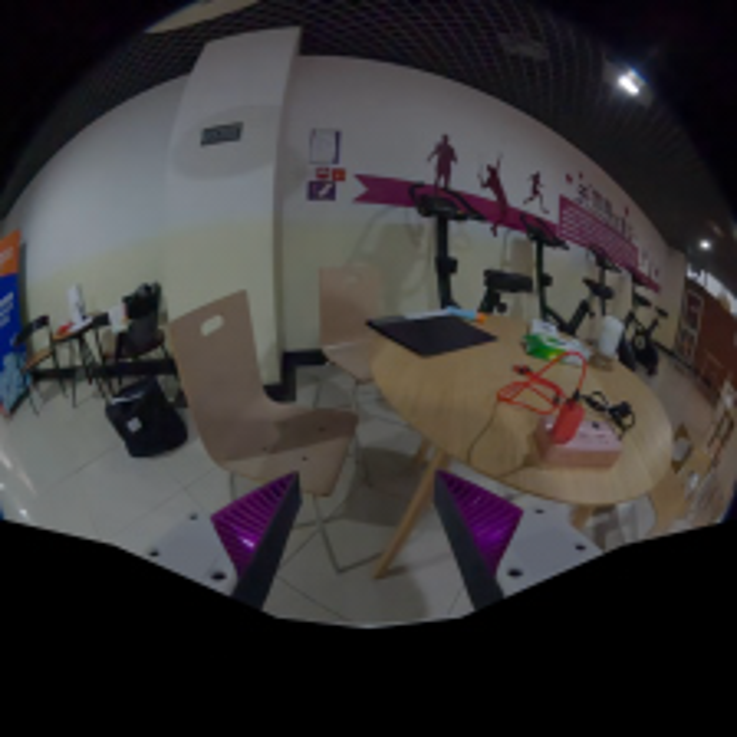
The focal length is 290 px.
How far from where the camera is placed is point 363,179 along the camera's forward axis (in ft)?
5.772

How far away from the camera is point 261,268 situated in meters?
1.456

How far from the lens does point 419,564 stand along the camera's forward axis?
0.874 metres

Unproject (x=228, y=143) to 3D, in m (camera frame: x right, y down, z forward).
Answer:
(-0.769, -1.229, 1.048)

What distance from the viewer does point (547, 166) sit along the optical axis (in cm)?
192.7

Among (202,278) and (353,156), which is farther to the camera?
(353,156)

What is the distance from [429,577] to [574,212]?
357.1cm

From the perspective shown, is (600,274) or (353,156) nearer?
(353,156)

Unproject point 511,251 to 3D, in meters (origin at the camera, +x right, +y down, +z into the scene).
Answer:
(1.343, -1.090, 2.315)

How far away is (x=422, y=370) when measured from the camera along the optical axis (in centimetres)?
58.3

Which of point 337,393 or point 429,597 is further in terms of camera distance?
point 337,393

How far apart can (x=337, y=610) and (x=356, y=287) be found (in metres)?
1.468

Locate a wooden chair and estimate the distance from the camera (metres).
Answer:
[238,389], 0.878 metres

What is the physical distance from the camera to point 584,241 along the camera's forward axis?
7.989 feet

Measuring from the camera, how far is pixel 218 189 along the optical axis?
1.171 meters

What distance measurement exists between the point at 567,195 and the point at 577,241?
570 mm

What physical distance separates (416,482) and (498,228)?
7.267ft

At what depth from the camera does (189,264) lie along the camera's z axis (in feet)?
4.341

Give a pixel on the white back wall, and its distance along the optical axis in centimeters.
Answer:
(264, 199), 127.5 centimeters

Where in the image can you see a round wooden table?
(462, 403)
